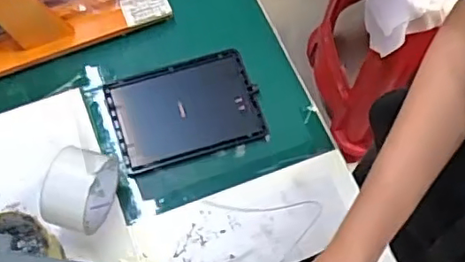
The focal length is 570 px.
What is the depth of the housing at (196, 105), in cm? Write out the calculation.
Opposite edges: (116, 132), (256, 92)
Actual size ~ 16.7 cm
Size in the image = sqrt((256 - 116)**2 + (132 - 92)**2) = 146 px
Distance from the camera = focal length * actual size / size in the image = 570 * 16.7 / 146 = 65.2 cm
